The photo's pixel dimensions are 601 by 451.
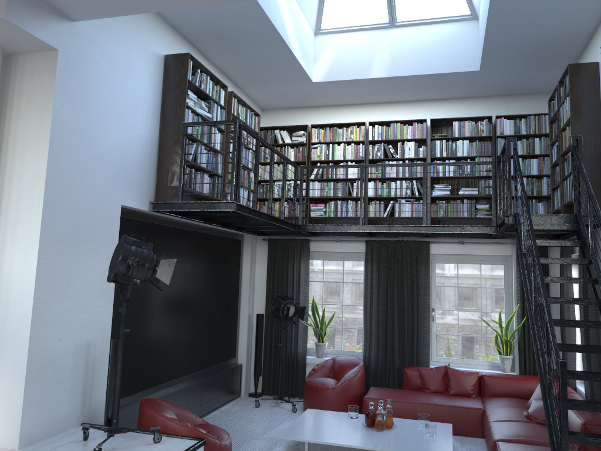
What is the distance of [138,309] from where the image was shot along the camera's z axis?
536cm

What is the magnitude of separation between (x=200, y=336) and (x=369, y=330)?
2.47 metres

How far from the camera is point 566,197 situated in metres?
5.75

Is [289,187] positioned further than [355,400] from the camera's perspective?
Yes

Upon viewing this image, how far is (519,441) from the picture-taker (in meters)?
4.90

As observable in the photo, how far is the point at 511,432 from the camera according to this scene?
508cm

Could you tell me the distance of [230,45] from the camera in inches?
246

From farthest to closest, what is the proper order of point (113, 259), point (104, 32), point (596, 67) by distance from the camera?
1. point (596, 67)
2. point (104, 32)
3. point (113, 259)

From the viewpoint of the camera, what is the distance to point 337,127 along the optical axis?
26.7 ft

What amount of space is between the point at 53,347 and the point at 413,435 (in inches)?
140

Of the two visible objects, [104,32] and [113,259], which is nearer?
[113,259]

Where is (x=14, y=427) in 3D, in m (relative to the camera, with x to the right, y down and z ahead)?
(-2.05, 1.60, 3.74)

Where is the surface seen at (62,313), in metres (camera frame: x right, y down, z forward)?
(-1.90, 0.87, 4.14)

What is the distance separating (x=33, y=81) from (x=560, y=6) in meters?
4.88

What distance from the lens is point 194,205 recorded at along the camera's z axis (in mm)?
5233

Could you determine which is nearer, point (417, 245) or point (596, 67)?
point (596, 67)

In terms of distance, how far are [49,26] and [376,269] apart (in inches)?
209

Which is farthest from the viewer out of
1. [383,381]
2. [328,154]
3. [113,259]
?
[328,154]

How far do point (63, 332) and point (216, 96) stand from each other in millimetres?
3298

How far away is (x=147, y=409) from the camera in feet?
14.3

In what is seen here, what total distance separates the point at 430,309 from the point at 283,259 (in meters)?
2.32

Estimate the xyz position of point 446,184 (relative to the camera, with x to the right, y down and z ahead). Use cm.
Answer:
(216, -30, 765)

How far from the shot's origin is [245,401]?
7497mm
